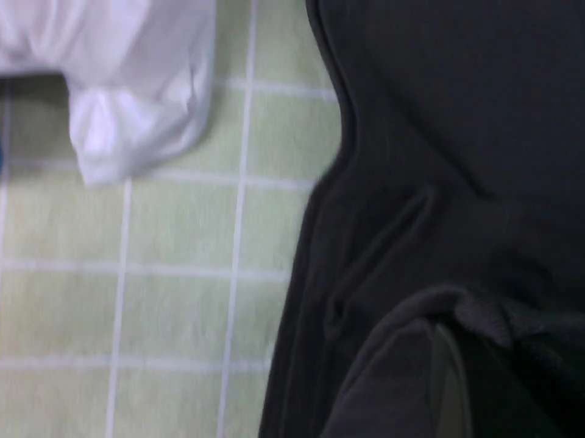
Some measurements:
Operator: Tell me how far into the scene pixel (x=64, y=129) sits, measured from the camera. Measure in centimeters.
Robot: Roughly 21.8 cm
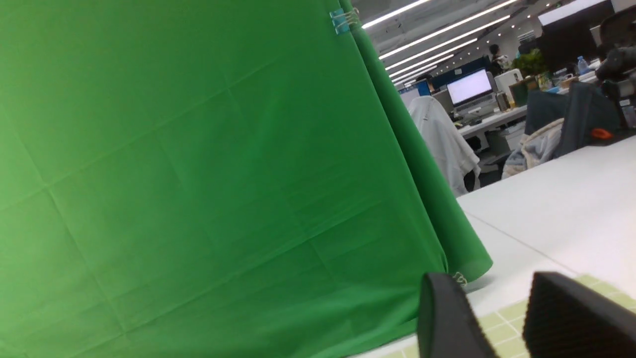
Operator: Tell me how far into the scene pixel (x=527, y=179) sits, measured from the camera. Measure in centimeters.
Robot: Roughly 138.1 cm
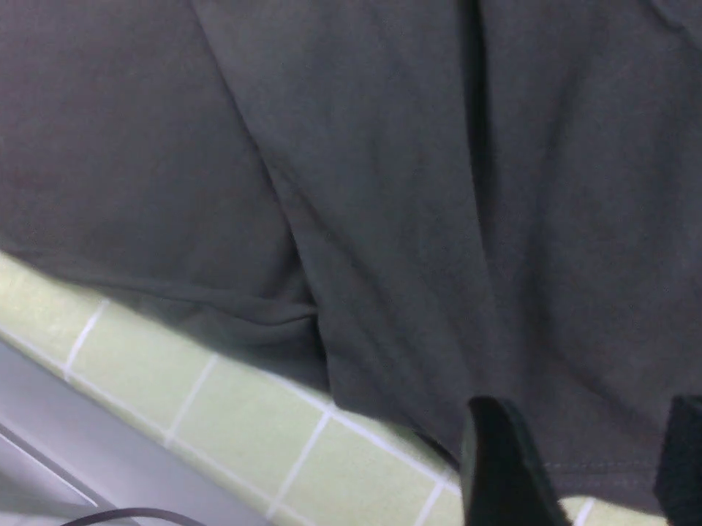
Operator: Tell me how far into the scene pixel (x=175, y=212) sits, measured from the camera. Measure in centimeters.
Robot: Roughly 25.8 cm
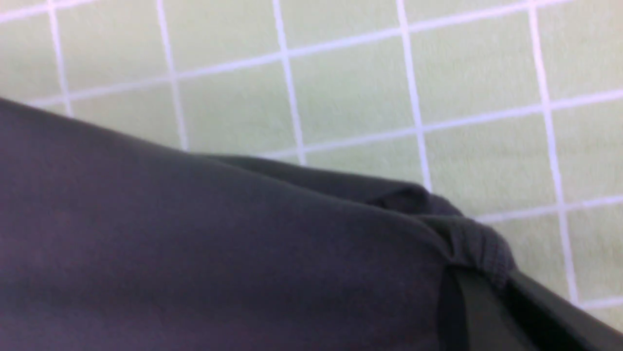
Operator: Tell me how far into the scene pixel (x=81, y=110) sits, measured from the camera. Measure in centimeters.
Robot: Roughly 18.2 cm
